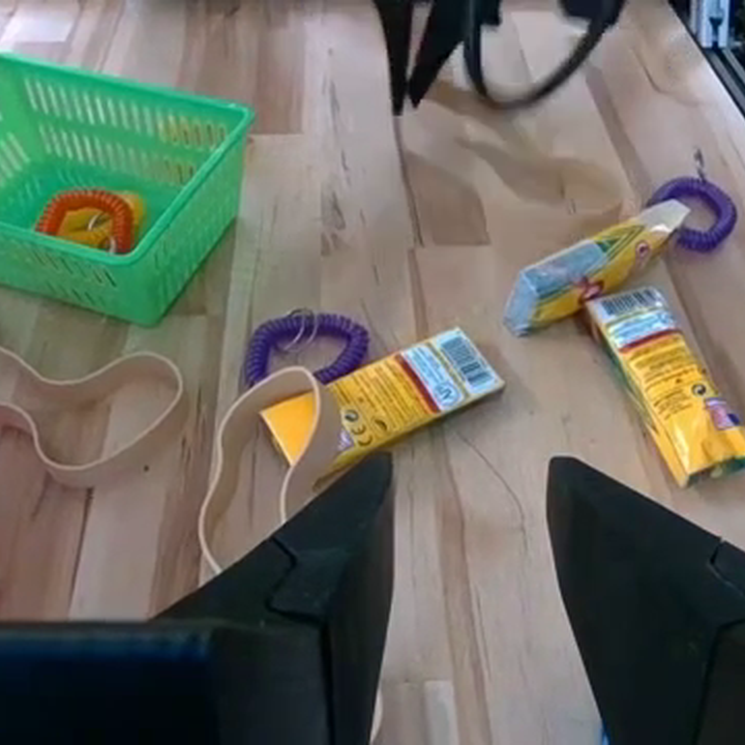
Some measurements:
Input: Is the yellow crayon pack at pixel x=708, y=448 sitting left or right of the fingertips?
A. left
B. right
Output: B.
Input: move needed by the fingertips to reach the green basket at pixel x=34, y=131, gripper frame
A. 216 mm right, 58 mm down and 291 mm forward
B. 216 mm right, 58 mm up and 291 mm forward
C. 216 mm left, 58 mm up and 291 mm forward
D. 216 mm left, 58 mm down and 291 mm forward
Output: C.
Input: In the left-right direction, how far is the purple coil at pixel x=282, y=332 from the fingers?
A. 68 mm right
B. 68 mm left
Output: B.
